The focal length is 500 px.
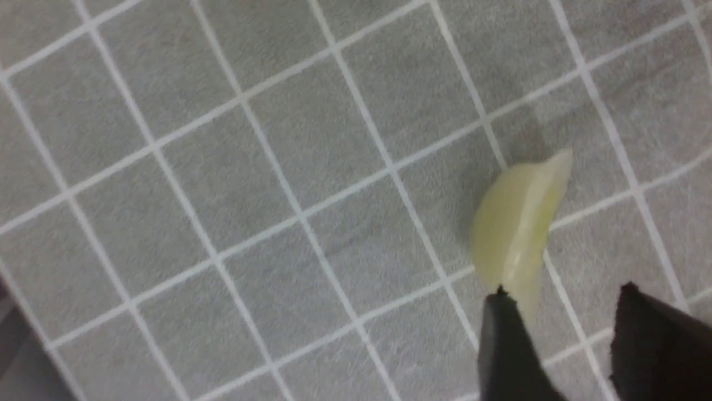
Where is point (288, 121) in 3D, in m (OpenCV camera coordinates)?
(-0.030, -0.034, 0.194)

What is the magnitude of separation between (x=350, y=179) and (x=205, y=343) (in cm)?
9.1

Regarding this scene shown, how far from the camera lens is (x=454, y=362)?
20.7 centimetres

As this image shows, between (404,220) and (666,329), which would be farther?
(404,220)

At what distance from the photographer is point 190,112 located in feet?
0.642

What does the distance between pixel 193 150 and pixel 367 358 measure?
0.357 feet

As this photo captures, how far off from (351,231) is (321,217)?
0.043 feet

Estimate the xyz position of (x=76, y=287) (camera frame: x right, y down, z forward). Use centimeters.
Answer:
(-11.8, 3.2, 20.7)

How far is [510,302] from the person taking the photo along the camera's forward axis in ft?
0.343

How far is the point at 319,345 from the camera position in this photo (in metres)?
0.207

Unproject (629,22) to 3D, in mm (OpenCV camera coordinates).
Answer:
(96, -69, 186)

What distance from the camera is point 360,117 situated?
0.194 m

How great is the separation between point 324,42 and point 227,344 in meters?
0.127

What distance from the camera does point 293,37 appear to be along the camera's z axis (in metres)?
0.191

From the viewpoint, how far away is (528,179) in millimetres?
172

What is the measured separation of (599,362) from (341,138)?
13.7 cm

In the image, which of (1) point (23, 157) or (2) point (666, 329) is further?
(1) point (23, 157)

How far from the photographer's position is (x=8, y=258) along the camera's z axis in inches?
8.11

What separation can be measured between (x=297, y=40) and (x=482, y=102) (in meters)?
0.074

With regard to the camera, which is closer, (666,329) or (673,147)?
(666,329)

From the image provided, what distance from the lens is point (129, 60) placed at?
194 mm
